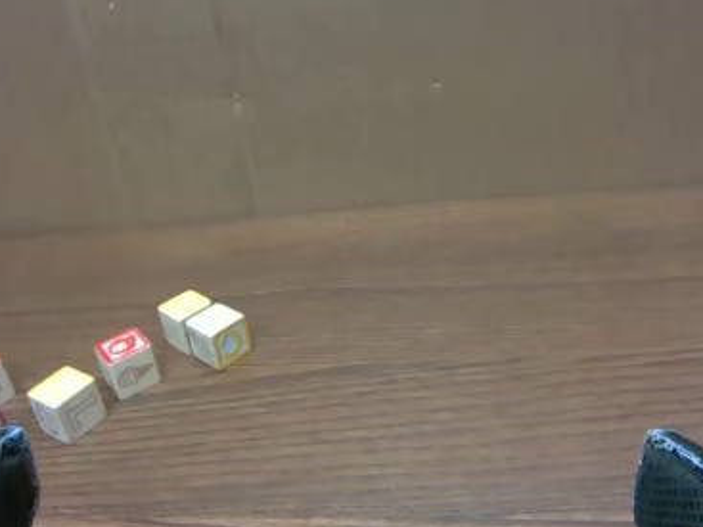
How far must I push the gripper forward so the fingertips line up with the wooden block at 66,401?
22.0 cm
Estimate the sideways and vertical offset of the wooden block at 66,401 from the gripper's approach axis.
left by 15.9 cm and down by 17.1 cm
